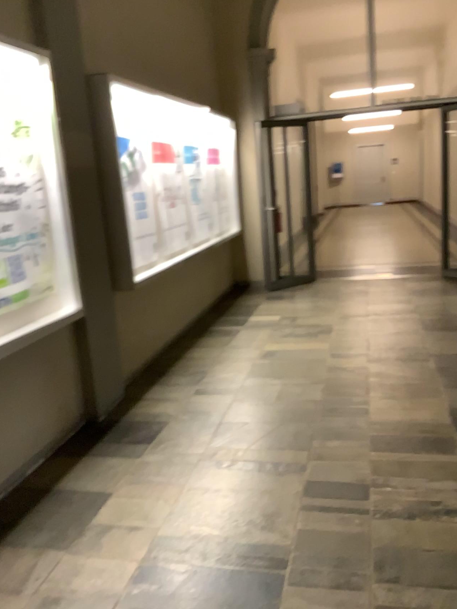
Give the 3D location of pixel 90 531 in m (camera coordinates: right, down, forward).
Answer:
(-0.60, 0.99, 2.53)

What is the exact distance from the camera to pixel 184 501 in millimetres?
2713

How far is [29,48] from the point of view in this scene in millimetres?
3026

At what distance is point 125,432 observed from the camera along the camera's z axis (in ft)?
11.7

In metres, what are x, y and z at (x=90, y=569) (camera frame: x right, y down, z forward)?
(-0.54, 1.04, 2.28)

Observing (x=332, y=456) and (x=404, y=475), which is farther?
(x=332, y=456)

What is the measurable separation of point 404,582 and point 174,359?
3.13 m

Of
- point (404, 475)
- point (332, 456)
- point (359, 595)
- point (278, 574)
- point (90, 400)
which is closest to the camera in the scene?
point (359, 595)

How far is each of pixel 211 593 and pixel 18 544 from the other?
0.92 m

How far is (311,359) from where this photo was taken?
183 inches

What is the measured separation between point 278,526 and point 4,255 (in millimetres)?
1823

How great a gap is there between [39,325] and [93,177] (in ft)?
4.37

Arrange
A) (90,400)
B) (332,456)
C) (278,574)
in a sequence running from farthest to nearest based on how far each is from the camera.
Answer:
(90,400), (332,456), (278,574)

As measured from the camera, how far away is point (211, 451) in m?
3.21

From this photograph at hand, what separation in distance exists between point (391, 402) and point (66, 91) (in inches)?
108

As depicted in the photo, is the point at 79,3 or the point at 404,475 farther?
the point at 79,3

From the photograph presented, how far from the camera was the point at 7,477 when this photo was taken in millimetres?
2907

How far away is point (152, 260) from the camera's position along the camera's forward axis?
495 centimetres

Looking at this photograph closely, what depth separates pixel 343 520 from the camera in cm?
247

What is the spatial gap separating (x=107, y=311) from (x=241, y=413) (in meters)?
1.13

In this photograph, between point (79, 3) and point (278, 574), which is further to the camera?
point (79, 3)

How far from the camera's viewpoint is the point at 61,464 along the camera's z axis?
126 inches

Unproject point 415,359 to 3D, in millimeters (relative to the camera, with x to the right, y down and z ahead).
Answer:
(1438, 426, 4418)
